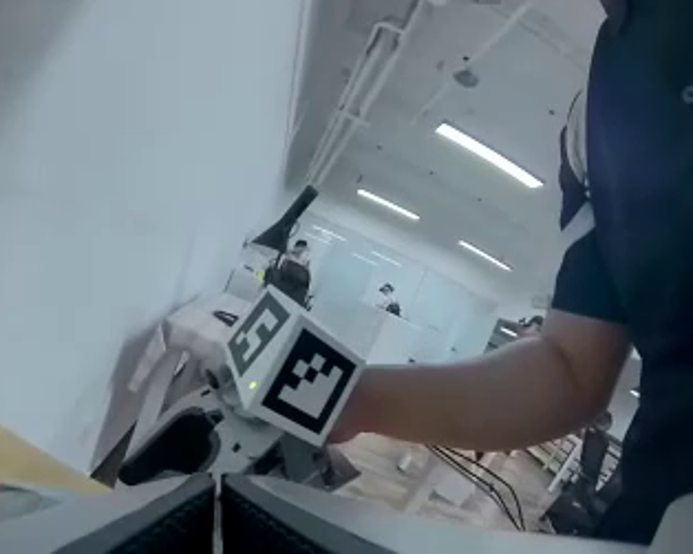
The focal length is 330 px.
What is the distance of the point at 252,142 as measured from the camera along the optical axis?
1579 millimetres

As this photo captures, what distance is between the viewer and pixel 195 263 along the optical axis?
52.85 inches

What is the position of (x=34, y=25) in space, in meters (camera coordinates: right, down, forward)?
(-0.255, -0.252, 0.181)

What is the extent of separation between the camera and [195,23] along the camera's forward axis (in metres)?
0.510

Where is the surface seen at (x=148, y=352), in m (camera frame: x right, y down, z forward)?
(-0.501, 0.195, 0.743)

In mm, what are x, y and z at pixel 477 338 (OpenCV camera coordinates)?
(2210, 977, 5743)

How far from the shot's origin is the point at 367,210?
5439mm

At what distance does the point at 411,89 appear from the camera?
12.545ft

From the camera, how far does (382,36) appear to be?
2.217 metres

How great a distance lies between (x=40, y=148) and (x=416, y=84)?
4160 millimetres

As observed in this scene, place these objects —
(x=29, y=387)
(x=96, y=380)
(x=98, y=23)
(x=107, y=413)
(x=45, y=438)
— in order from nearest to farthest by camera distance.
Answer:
1. (x=98, y=23)
2. (x=29, y=387)
3. (x=45, y=438)
4. (x=96, y=380)
5. (x=107, y=413)

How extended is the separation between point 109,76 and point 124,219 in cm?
28.5

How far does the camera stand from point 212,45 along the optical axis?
0.633m

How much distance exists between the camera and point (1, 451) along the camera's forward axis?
6.94 inches

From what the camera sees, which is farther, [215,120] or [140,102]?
[215,120]

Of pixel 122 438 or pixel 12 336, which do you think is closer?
pixel 12 336

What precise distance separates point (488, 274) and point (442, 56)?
3.526m

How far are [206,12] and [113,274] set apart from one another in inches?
22.47

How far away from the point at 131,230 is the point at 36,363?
1.092ft

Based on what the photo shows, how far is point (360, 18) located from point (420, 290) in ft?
12.923

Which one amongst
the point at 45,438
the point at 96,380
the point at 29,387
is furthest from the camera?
the point at 96,380

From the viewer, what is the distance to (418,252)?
558.6 centimetres

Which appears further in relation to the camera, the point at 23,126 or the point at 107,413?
the point at 107,413
